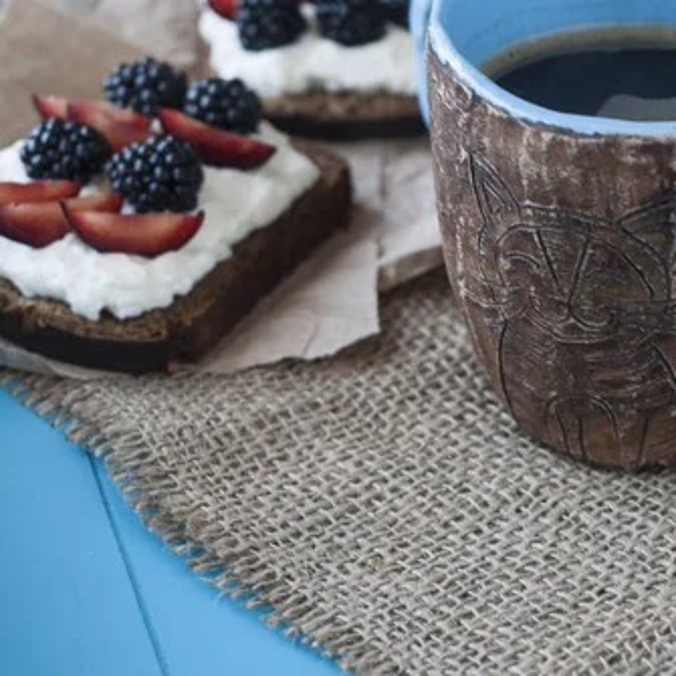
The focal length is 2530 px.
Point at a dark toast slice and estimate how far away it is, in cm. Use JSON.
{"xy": [346, 116], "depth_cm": 77.1}
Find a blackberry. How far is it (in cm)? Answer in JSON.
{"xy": [158, 174], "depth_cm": 67.8}
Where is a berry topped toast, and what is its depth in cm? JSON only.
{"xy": [321, 19], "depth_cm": 77.4}
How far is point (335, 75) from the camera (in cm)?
77.0
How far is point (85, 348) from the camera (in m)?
0.672
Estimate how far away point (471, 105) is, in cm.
58.9
